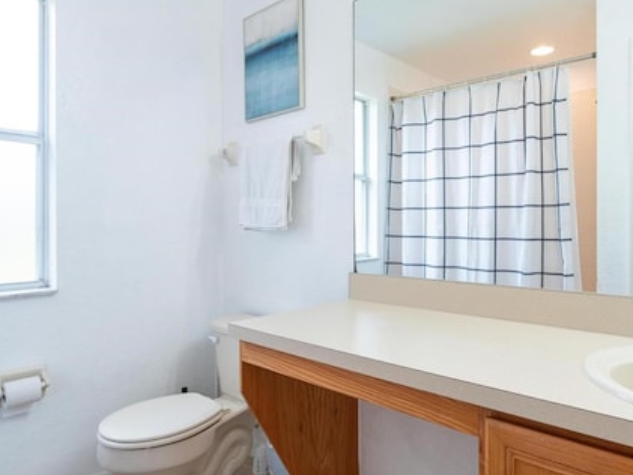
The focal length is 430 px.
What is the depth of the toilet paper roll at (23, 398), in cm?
162.2
